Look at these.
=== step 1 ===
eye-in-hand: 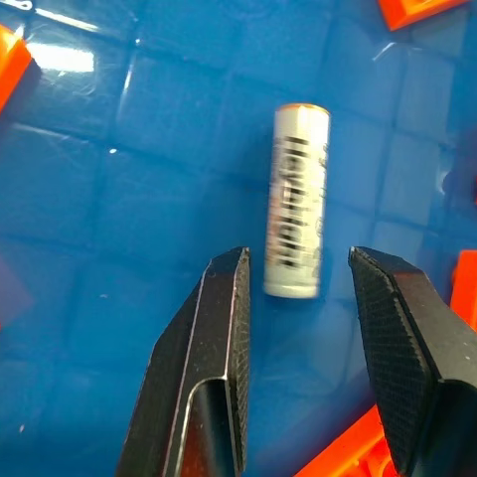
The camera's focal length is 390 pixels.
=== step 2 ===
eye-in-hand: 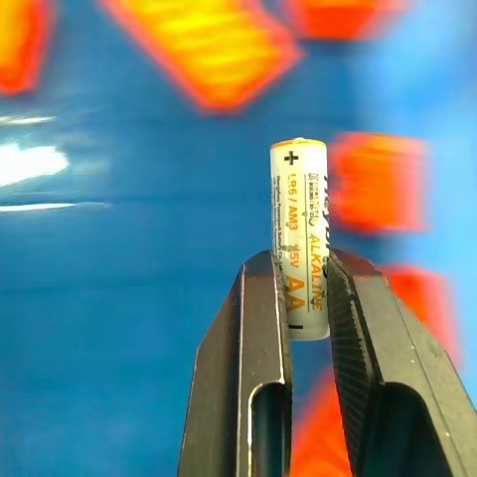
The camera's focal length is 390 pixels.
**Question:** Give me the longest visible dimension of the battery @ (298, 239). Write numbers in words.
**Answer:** Forty-seven millimetres.

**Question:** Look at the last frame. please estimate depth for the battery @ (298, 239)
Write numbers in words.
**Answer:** Ninety millimetres.

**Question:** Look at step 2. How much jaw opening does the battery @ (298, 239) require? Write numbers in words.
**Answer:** Thirteen millimetres.

